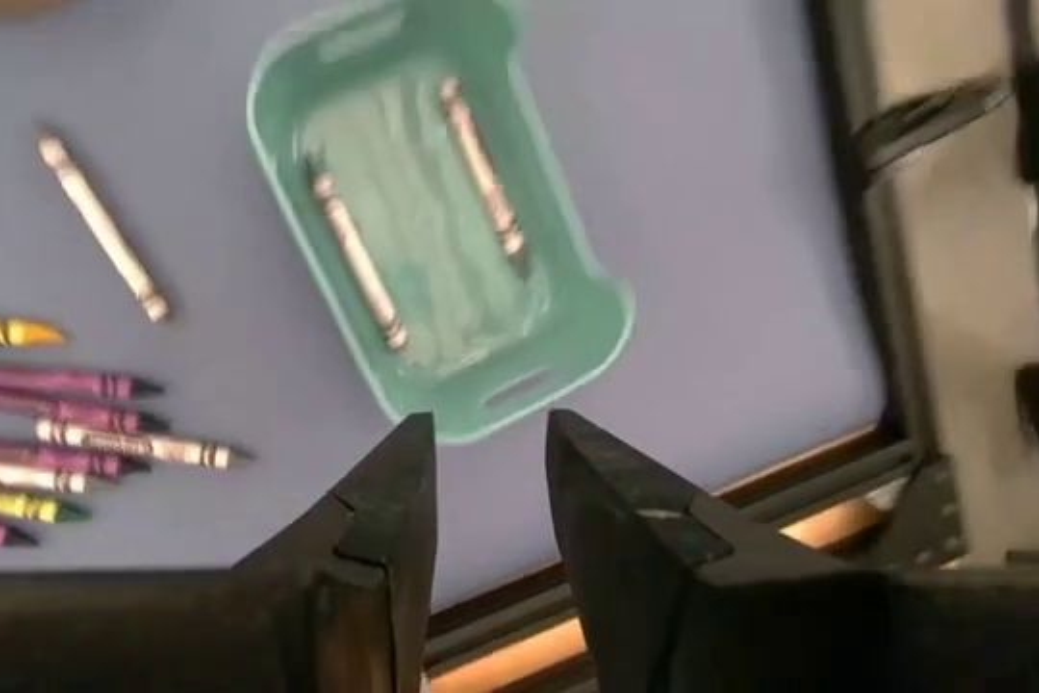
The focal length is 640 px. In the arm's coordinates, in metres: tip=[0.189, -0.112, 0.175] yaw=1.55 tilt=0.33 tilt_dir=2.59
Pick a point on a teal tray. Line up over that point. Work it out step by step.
Teal tray: pixel (441, 220)
Going straight down, the gripper lands at: (386, 357)
Gap right in the image ~ 0.025 m
Gap up in the image ~ 0.062 m
Image right, in the arm's axes = (cos(yaw), sin(yaw)) = (cos(1.55), sin(1.55)) = (0.021, 1.000)
Image up, in the arm's axes = (-sin(yaw), cos(yaw)) = (-1.000, 0.021)
Move = gap right * image right + gap up * image up = 0.025 * (0.021, 1.000) + 0.062 * (-1.000, 0.021) = (-0.061, 0.026) m
New position = tip + move = (0.189, -0.112) + (-0.061, 0.026) = (0.128, -0.086) m
Length of the move = sqrt((-0.061)**2 + 0.026**2) = 0.066 m
Lined up already (within 0.02 m)? 0.066 >= 0.02, so no
